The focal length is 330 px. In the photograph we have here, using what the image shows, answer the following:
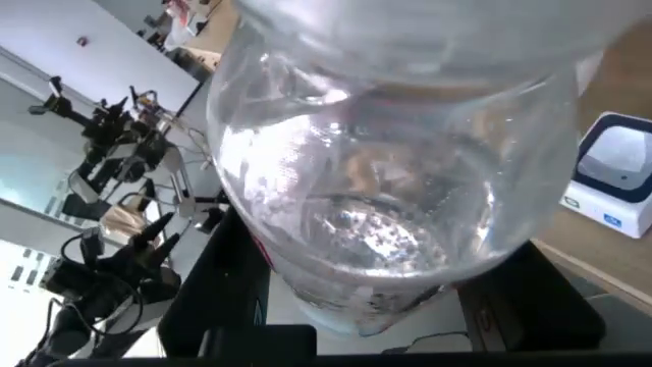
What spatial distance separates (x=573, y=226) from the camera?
16.62 inches

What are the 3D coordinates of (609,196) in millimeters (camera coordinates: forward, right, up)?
(363, 315, -17)

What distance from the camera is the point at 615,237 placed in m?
0.388

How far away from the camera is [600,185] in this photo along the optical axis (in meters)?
0.376

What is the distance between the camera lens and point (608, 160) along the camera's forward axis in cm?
38.1

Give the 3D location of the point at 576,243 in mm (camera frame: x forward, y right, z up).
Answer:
(411, 314, -77)

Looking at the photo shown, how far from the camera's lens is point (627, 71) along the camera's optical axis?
19.01 inches

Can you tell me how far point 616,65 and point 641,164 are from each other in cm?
22.9

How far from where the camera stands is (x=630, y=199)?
0.348 m

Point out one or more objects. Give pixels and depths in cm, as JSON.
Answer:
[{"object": "scanner", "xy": [614, 173], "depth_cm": 37.2}]

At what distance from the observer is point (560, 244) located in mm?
421

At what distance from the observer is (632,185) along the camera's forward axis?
35.5 cm
